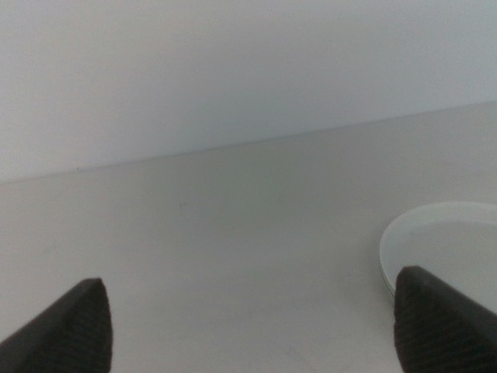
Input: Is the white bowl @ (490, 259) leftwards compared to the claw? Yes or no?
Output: No
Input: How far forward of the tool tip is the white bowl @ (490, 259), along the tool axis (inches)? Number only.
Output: 12.2
